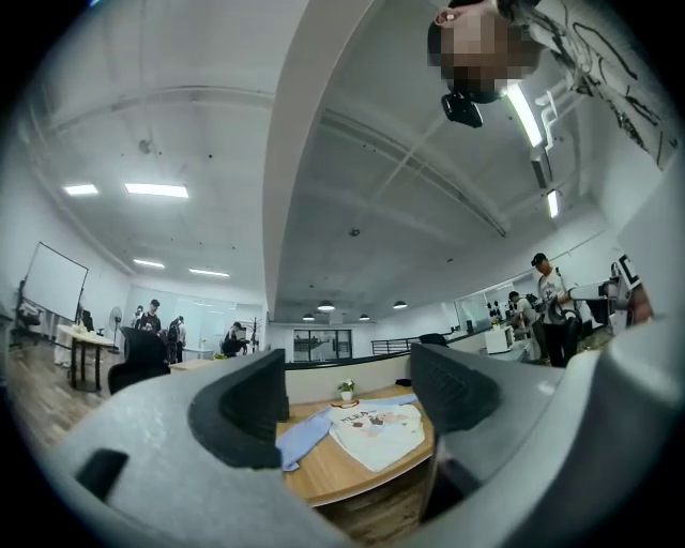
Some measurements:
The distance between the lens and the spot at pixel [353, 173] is 8 feet.
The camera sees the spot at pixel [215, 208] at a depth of 9 feet.
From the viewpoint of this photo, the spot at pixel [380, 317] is 26 feet away.
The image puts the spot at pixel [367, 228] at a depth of 12 feet.
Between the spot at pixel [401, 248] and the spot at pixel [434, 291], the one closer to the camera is the spot at pixel [401, 248].
